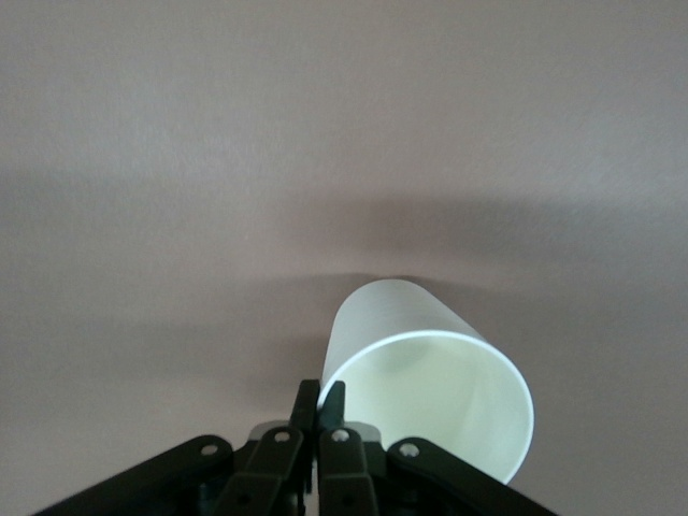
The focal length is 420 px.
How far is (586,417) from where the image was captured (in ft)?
0.803

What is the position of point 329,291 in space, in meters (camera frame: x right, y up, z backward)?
(-0.010, -0.016, -0.229)

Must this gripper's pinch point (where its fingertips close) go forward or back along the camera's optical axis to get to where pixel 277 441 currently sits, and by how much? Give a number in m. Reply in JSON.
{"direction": "back", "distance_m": 0.046}

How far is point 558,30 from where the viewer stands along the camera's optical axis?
0.677 ft

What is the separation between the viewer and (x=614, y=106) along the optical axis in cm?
21.3

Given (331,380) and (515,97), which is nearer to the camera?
(331,380)

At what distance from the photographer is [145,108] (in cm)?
21.0

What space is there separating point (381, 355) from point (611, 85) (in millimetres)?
186

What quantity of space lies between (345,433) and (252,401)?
0.437 ft

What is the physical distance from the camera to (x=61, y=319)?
229 mm

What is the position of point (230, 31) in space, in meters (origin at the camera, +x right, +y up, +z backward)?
(-0.058, 0.114, -0.204)

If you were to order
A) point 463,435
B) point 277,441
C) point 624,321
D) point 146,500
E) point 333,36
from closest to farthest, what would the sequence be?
1. point 146,500
2. point 277,441
3. point 463,435
4. point 333,36
5. point 624,321

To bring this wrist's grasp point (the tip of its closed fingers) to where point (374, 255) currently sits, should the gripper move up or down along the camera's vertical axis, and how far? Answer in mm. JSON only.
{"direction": "up", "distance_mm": 66}

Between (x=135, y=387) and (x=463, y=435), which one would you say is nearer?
(x=463, y=435)

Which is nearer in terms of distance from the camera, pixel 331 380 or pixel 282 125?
pixel 331 380

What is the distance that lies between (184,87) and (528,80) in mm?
174

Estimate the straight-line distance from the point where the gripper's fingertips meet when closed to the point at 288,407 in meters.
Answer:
0.083

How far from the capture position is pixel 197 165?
8.49 inches

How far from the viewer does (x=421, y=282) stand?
229mm

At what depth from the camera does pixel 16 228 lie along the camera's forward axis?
0.220m

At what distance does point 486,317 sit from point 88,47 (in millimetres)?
249

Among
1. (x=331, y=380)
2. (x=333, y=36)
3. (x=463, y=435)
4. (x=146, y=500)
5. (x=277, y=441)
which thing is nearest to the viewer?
(x=146, y=500)

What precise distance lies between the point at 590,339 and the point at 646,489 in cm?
10.7

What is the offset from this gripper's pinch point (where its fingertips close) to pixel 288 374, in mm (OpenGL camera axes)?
(-23, -1, -73)

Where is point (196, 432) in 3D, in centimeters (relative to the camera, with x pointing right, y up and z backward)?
(-8.9, -10.0, -24.3)

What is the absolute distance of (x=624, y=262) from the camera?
228mm

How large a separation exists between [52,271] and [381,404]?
191 mm
